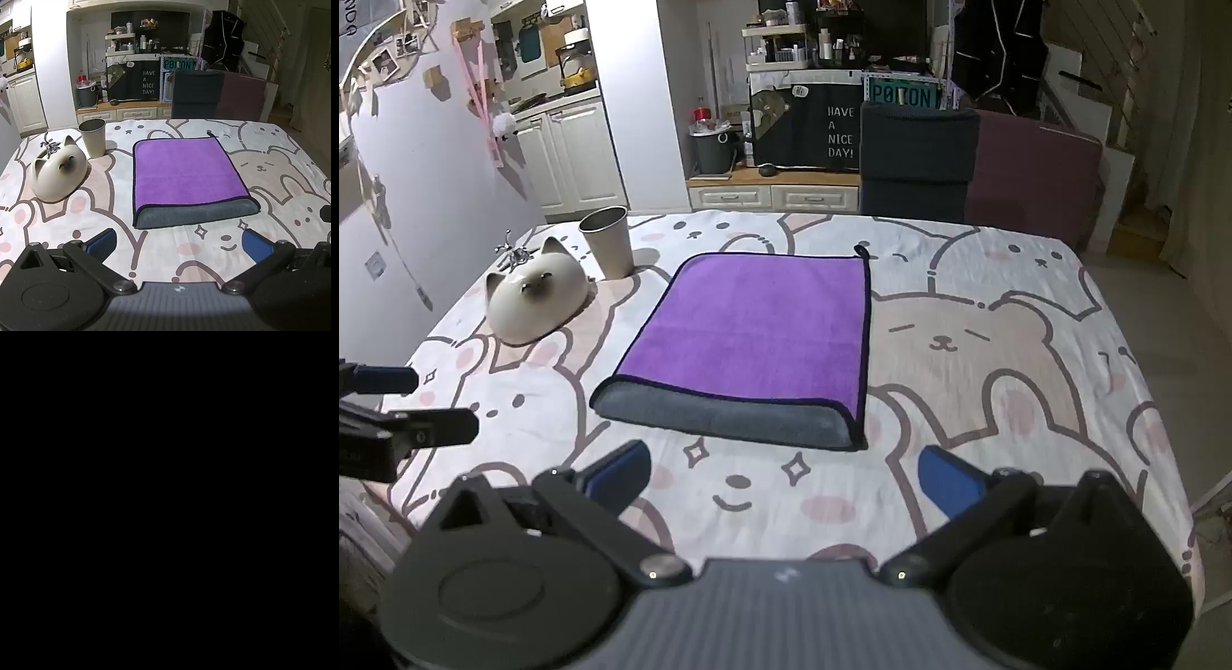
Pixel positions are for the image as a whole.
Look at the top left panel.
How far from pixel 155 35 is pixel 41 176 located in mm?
2125

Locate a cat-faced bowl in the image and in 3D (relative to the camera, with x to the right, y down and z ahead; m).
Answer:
(57, 173), at (-0.257, 0.013, 0.404)

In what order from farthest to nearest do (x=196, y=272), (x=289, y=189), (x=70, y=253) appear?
1. (x=289, y=189)
2. (x=196, y=272)
3. (x=70, y=253)

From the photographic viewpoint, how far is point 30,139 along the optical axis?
670 millimetres

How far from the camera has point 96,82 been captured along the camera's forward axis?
2179mm

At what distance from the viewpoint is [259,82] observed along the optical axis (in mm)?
1893

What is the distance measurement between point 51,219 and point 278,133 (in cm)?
93.1

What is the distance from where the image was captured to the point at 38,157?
41.7 cm

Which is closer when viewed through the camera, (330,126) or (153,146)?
(153,146)

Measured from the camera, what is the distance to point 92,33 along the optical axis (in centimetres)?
185.9

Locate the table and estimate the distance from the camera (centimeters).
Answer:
(294, 163), 59.6 centimeters

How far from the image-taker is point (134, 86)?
6.916 feet

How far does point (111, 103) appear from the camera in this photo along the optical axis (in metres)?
2.149

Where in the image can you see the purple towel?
(182,170)

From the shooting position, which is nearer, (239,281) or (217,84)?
(239,281)

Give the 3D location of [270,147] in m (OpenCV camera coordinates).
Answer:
(0.408, -0.080, 0.664)

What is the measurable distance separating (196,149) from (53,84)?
204.1cm

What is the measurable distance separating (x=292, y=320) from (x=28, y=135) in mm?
2898

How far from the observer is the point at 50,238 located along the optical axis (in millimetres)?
347

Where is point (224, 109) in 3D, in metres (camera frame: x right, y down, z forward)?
(0.665, -0.662, 2.083)

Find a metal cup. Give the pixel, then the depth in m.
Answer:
(93, 140), 0.521 m

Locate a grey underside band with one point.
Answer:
[197,214]
